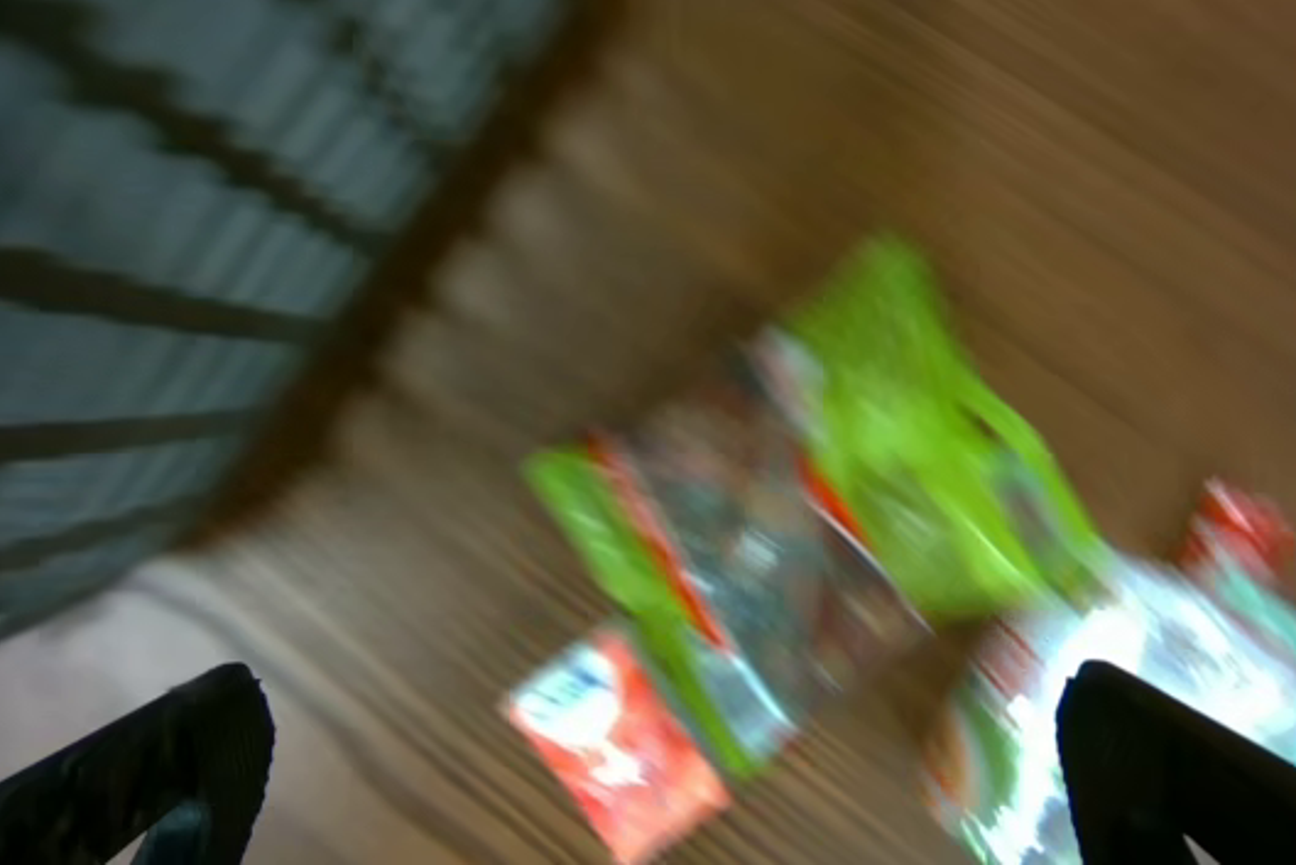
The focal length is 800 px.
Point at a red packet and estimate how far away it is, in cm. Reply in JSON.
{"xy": [608, 738], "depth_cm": 28.3}
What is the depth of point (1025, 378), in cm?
31.8
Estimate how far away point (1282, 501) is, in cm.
31.8
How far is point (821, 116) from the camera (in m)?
0.320
